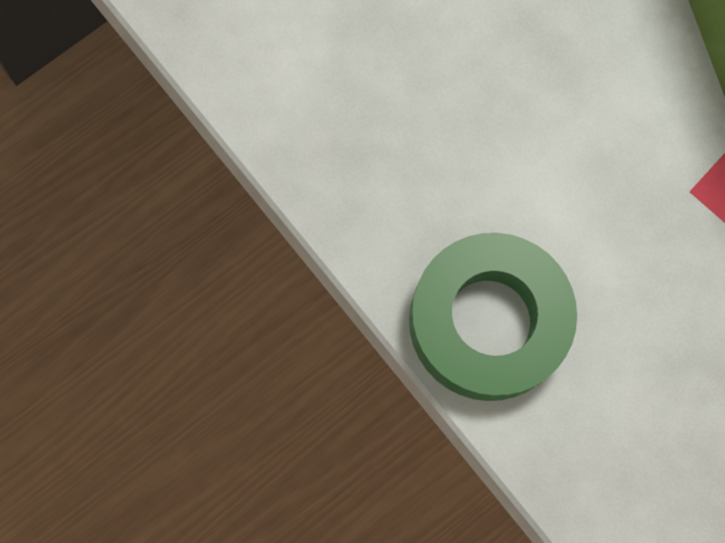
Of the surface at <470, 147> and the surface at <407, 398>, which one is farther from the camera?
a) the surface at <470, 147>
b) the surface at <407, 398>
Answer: b)
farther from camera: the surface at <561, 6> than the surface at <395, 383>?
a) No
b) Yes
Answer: a)
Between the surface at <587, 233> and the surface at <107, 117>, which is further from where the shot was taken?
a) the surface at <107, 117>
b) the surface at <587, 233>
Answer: a)
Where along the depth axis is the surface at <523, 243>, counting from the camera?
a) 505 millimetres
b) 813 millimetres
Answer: a)
